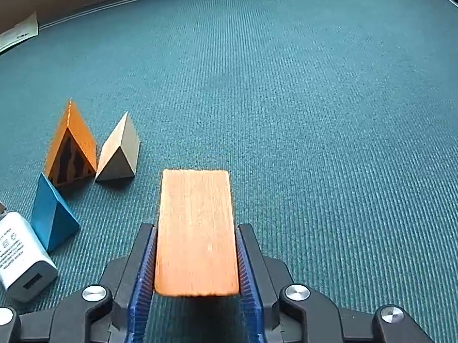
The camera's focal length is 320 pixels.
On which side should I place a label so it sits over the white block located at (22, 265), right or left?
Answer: Left.
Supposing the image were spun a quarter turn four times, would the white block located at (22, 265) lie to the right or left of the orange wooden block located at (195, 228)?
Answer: Left.
